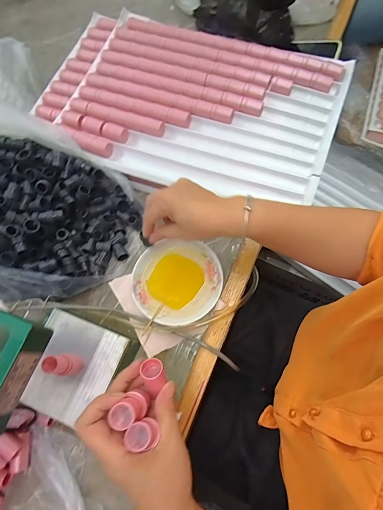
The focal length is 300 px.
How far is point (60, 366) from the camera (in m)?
0.365
